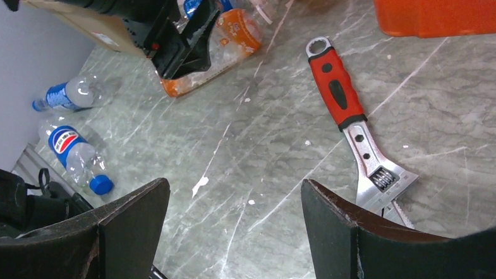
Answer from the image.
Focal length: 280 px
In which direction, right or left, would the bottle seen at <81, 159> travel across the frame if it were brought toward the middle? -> right
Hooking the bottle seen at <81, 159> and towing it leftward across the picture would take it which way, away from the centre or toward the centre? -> away from the centre
